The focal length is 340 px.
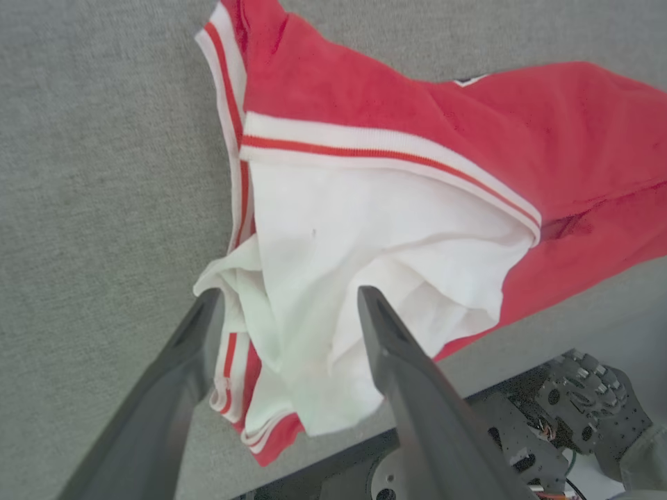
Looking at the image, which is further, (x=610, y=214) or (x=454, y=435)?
(x=610, y=214)

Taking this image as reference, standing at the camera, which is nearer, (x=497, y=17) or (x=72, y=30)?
(x=72, y=30)

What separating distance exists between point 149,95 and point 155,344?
126 millimetres

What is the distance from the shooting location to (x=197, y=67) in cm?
16.5

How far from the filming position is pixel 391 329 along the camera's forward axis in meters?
0.088

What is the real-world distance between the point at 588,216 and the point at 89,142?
11.71 inches

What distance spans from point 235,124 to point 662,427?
876 mm

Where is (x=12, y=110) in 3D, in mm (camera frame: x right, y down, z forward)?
(-152, -67, 142)

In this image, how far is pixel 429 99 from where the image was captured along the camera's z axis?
18.1 centimetres

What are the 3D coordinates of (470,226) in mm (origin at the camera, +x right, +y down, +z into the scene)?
(72, -12, 191)

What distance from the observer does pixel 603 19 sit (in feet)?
0.796

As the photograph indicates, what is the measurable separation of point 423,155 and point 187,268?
129mm

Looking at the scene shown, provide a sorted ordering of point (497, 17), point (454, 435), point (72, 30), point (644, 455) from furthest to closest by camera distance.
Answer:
point (644, 455) → point (497, 17) → point (72, 30) → point (454, 435)

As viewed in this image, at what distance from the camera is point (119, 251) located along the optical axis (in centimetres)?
15.8

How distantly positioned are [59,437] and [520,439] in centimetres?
53.8

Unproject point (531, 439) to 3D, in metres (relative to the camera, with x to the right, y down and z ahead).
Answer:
(0.269, 0.261, 0.496)

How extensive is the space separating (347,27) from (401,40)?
33mm

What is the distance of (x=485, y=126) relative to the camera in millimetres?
197

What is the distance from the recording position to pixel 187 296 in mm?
170

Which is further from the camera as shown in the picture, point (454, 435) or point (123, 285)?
point (123, 285)

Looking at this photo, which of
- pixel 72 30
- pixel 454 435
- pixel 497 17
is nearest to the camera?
pixel 454 435

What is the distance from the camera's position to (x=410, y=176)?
0.564ft

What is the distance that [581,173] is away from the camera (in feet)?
0.737
